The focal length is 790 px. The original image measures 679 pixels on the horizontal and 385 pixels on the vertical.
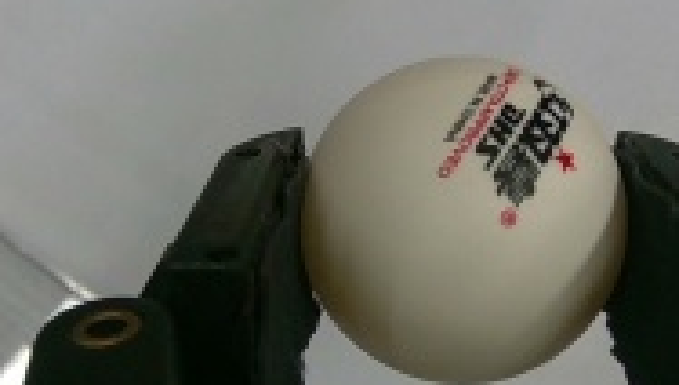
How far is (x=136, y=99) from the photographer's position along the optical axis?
0.981ft

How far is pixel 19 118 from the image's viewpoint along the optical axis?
0.296 meters

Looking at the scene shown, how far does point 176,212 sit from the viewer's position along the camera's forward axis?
28.6 centimetres

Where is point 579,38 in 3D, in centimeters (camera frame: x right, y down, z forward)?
(9.6, -6.2, 30.8)

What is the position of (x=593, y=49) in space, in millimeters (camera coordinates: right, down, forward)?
(101, -57, 306)

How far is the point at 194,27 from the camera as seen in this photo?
30.8 cm

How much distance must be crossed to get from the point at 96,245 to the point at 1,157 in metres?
0.049

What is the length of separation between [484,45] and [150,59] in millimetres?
129

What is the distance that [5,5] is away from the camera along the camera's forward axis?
31.0cm

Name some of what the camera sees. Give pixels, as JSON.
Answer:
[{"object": "white ball", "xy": [462, 219]}]

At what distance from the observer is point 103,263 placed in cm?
28.1

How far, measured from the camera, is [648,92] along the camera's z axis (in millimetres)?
301

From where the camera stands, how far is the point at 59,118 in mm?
296

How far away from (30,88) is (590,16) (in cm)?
21.9
